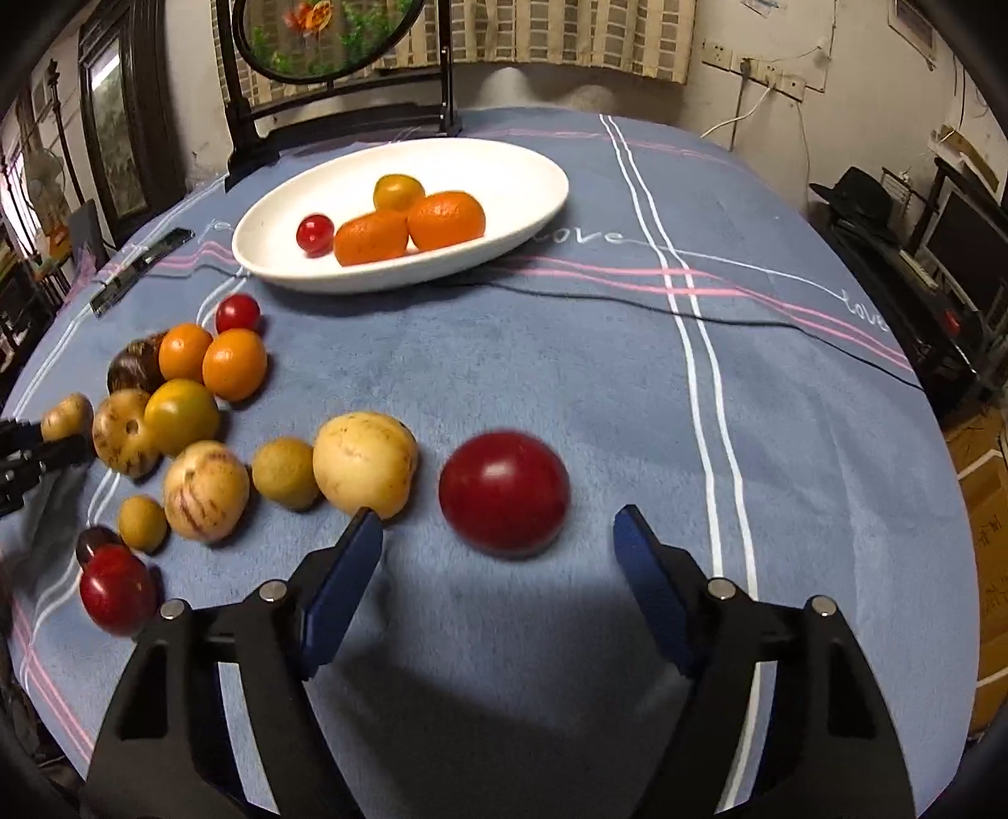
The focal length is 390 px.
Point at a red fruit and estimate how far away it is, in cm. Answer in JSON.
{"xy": [504, 491], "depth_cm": 10.3}
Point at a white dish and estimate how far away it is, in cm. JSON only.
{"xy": [402, 270], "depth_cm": 17.7}
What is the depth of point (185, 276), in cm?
24.8
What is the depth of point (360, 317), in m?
0.195
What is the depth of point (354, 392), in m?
0.165
